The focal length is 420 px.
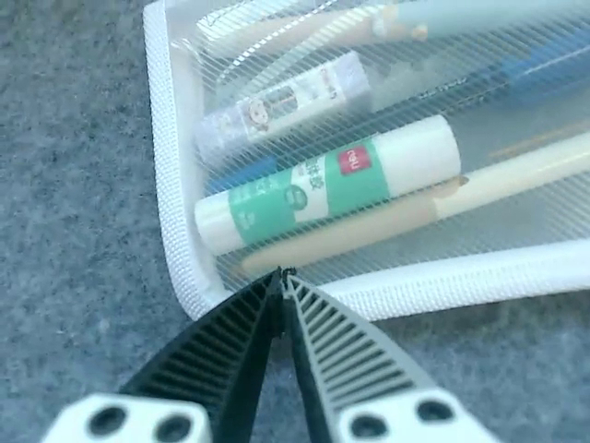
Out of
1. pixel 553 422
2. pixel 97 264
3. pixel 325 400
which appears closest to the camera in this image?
pixel 325 400

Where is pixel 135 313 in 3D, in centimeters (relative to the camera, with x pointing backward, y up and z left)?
(-15.3, -3.4, 5.8)

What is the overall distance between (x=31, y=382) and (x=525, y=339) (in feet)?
0.560

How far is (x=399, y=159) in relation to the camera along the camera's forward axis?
5.29 inches

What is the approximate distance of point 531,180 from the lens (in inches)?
5.26

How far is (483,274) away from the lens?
0.127 m

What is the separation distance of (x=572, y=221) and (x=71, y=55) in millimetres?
211

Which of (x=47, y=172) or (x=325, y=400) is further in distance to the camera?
(x=47, y=172)

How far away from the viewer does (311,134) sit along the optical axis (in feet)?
0.508

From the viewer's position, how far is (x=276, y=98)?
156 mm

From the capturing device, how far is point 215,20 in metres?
0.175

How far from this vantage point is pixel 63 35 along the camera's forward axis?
0.194 m

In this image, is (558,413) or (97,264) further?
(97,264)

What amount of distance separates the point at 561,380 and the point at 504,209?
0.053 meters

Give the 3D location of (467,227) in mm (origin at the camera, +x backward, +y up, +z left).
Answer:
(-137, -2, -57)

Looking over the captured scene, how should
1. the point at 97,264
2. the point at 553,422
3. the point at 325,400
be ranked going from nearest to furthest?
the point at 325,400 → the point at 553,422 → the point at 97,264

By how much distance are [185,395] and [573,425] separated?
0.107 metres

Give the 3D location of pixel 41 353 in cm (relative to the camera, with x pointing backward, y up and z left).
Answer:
(-15.7, -5.0, 9.5)

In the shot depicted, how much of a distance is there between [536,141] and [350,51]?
7.3cm

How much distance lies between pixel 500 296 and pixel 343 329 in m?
0.053

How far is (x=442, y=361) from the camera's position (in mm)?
127

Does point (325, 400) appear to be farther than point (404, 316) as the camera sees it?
No

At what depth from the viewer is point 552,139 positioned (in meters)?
0.137
